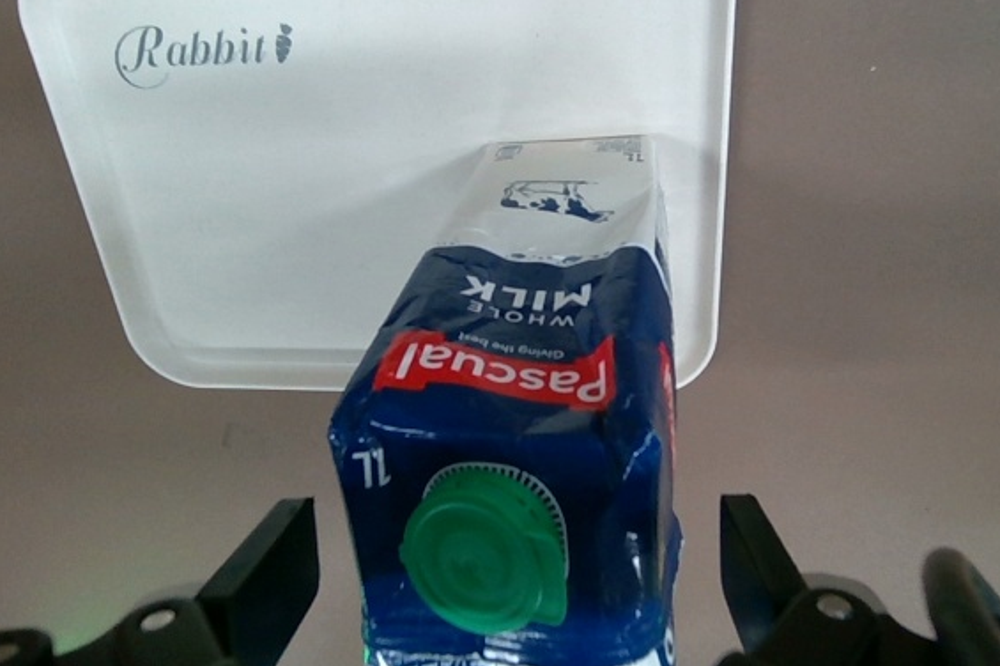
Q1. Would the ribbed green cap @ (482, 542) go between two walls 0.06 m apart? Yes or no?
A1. yes

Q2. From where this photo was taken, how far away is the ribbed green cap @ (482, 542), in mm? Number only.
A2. 128

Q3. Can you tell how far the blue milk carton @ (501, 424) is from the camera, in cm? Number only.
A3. 14.0

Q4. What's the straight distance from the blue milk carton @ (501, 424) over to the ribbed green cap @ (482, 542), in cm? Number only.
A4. 2.3

